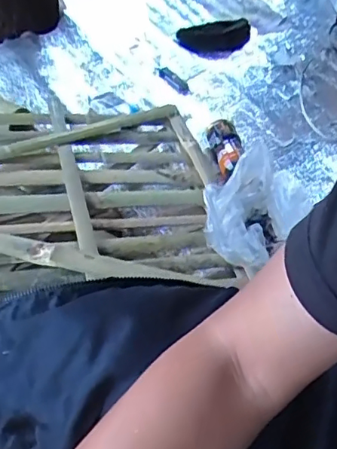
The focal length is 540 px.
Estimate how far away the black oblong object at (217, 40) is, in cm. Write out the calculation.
Edge pixels: (178, 43), (250, 32)
Physical size ≈ 17.3 cm
Size in the image = √((250 − 178)² + (43 − 32)²) = 73 px
Distance = focal length × physical size ÷ size in the image = 540 × 17.3 ÷ 73 = 128.0 cm
